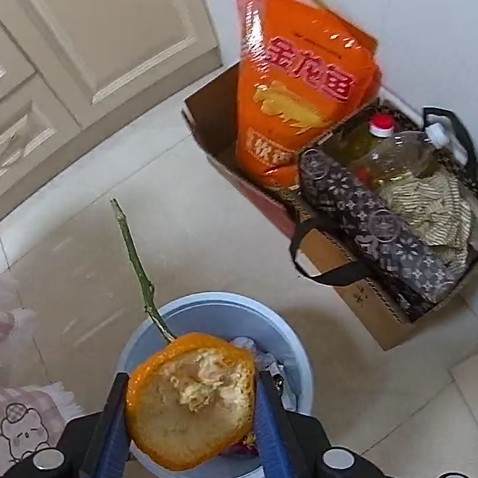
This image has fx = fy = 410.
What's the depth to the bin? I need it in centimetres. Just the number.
47.7
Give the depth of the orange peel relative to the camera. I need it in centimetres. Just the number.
10.9
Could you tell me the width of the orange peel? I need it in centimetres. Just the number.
4.1
